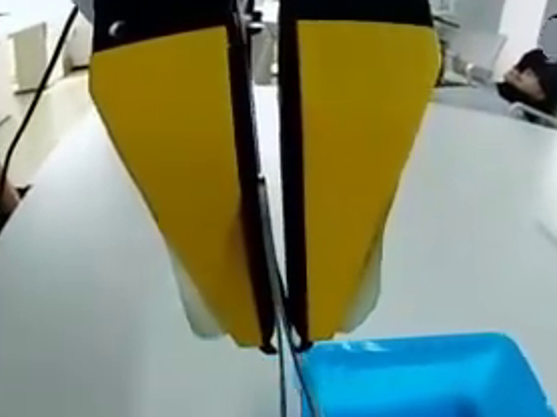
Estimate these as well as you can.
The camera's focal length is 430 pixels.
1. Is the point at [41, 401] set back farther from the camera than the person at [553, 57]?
No
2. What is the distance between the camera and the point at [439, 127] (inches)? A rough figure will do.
27
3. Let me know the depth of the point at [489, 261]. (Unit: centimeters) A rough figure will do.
35
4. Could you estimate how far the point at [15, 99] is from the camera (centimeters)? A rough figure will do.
337
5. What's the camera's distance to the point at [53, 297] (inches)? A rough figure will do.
11
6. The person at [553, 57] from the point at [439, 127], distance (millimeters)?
1710
